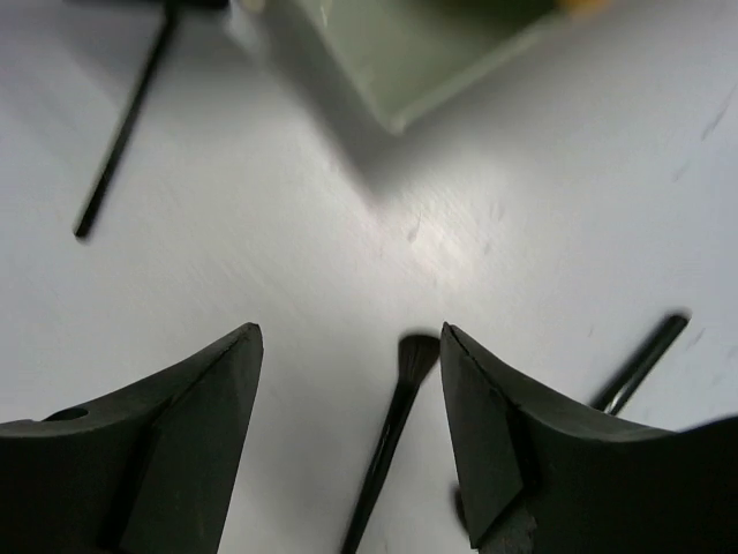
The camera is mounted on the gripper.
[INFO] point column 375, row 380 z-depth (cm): 27
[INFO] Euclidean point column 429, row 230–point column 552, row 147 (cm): 9
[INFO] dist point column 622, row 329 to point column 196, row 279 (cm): 26
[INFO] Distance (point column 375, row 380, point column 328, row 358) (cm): 3
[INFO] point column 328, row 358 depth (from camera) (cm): 27
